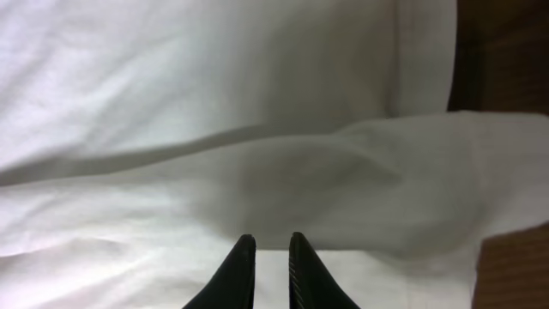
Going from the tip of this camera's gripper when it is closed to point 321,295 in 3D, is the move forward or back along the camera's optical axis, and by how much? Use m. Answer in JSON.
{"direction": "back", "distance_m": 0.037}

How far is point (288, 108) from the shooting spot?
0.119 m

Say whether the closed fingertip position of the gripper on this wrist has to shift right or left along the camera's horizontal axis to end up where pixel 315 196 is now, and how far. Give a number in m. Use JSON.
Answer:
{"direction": "right", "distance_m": 0.019}

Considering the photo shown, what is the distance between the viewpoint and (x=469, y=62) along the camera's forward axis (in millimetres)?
107

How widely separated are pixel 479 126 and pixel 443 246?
5.2 cm

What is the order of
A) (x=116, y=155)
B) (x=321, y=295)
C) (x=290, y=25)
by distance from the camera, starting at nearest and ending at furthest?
1. (x=321, y=295)
2. (x=290, y=25)
3. (x=116, y=155)

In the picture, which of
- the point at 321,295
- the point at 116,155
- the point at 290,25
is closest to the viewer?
the point at 321,295

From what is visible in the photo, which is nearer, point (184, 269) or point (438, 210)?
point (438, 210)

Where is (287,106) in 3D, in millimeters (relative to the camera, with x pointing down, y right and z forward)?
(-20, 7, 119)

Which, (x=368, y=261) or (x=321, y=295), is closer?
(x=321, y=295)

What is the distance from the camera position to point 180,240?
13.3 cm

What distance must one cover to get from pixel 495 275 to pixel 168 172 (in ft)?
0.502

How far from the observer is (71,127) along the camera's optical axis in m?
0.132

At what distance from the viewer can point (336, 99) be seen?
0.379 ft

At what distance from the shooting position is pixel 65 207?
0.138m

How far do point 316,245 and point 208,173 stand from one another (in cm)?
5.9

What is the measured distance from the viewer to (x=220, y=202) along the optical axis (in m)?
0.129

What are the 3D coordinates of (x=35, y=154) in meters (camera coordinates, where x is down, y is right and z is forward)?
(0.001, -0.117, 0.136)

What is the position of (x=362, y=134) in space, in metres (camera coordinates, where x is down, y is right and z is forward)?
(-0.008, 0.037, 0.115)

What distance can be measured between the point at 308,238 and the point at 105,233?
9.9 centimetres

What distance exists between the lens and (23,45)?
128 millimetres

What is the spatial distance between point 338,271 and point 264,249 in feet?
0.116

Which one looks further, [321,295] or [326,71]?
[326,71]

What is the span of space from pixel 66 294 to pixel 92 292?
1.6 cm

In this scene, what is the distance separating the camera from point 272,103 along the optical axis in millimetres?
119

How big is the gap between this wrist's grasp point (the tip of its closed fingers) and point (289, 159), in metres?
0.042

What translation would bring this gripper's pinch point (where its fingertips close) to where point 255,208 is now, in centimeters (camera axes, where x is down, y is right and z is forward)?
(-1.0, -0.7, 3.3)
